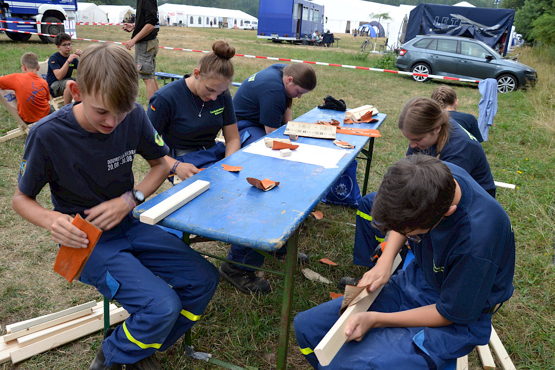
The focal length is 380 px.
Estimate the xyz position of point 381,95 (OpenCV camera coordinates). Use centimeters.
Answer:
(277, -239, 1007)

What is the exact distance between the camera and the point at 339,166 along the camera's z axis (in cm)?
241

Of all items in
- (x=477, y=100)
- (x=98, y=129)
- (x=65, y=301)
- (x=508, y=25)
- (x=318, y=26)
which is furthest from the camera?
(x=318, y=26)

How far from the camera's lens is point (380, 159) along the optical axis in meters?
5.40

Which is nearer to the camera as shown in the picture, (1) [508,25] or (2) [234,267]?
(2) [234,267]

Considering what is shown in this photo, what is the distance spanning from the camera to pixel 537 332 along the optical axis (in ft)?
8.17

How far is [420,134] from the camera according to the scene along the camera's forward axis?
243 centimetres

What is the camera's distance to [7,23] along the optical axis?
13.2 meters

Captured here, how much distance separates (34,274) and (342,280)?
2.27 metres

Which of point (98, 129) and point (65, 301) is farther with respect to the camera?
point (65, 301)

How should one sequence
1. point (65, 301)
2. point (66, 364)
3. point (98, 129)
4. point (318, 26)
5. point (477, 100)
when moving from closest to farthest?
point (98, 129) → point (66, 364) → point (65, 301) → point (477, 100) → point (318, 26)

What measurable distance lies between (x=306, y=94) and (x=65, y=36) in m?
5.16

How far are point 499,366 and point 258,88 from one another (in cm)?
281

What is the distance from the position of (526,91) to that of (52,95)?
12156 mm

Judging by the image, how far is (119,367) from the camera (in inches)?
75.5

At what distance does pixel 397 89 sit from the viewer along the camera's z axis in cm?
1105

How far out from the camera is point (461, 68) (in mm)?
11898

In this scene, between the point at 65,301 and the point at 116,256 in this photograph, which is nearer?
the point at 116,256

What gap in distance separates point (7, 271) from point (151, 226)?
60.8 inches

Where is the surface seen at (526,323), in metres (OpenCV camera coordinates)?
(1.70, 0.94, 2.58)

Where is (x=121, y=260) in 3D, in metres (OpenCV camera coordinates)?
(-0.72, 0.35, 1.74)

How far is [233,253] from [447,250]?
63.1 inches

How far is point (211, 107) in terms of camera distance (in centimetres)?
283
